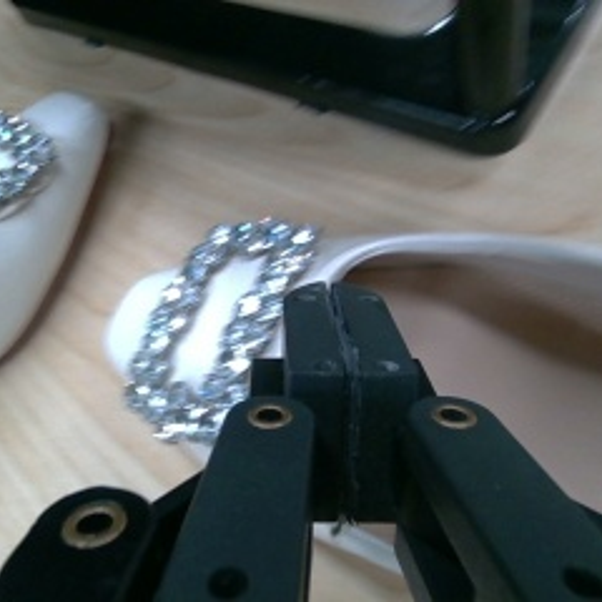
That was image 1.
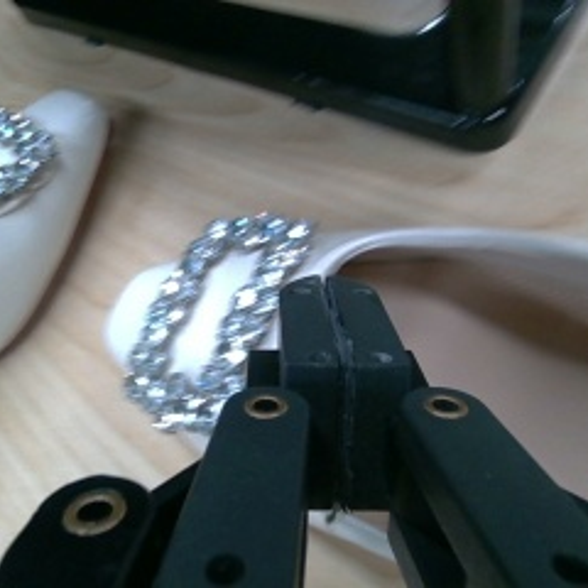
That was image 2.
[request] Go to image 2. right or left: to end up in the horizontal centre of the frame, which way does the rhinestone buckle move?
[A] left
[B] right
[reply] B
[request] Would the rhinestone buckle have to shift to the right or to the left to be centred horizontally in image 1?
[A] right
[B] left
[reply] A
